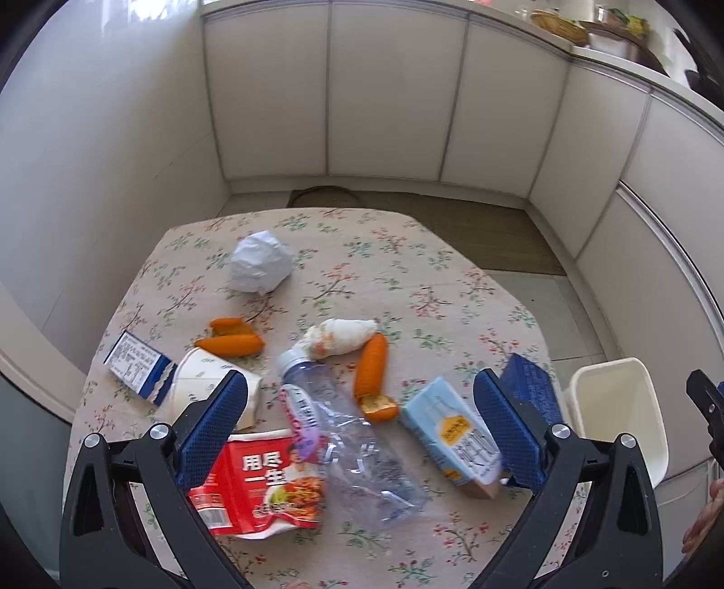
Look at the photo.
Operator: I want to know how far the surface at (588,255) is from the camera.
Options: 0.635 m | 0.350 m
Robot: 0.635 m
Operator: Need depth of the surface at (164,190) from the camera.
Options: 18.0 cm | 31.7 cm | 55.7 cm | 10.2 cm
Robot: 55.7 cm
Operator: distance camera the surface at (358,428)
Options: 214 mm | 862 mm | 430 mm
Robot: 214 mm
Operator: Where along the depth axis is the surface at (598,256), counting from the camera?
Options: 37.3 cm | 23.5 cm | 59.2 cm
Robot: 59.2 cm
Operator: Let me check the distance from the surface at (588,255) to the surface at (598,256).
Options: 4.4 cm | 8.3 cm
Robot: 4.4 cm
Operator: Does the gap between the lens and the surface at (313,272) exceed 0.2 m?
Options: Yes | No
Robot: Yes
